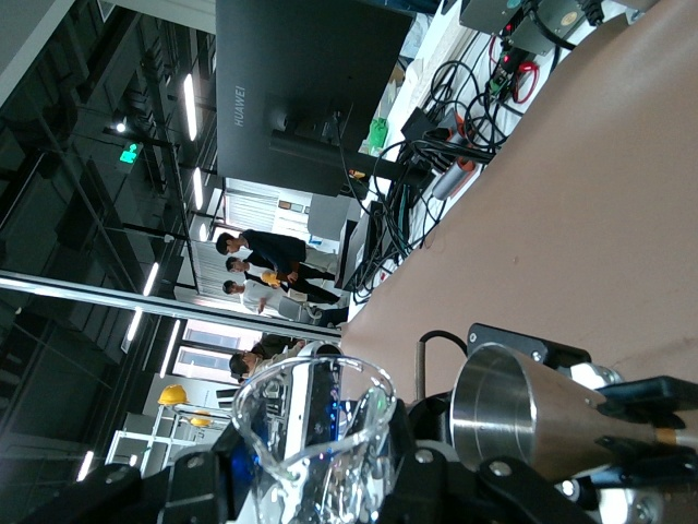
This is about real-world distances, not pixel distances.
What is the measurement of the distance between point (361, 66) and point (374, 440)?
753mm

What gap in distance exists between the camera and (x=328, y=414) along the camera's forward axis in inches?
6.13

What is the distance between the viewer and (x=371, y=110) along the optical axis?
2.767 ft

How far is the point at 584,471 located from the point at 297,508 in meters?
0.095

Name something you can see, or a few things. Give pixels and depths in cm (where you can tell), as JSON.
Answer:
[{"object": "clear cup", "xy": [317, 431]}, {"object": "cone", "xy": [524, 419], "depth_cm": 15.3}]

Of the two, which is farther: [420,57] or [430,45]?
[420,57]

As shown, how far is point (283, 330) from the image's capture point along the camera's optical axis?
131.4cm

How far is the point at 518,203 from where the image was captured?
19.42 inches

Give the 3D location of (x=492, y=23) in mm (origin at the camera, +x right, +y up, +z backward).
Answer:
(168, 286, -499)

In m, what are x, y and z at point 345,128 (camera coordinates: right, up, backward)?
(-0.014, 0.283, -0.883)

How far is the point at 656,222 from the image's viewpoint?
306 millimetres

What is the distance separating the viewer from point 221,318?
4.223 feet

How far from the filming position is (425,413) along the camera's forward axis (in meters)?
0.229

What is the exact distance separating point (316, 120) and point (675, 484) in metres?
0.840

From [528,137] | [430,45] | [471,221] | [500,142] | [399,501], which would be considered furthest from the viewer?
[430,45]

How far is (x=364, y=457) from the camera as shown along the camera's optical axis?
0.416 ft

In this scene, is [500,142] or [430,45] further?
[430,45]

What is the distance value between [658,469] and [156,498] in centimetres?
15.0
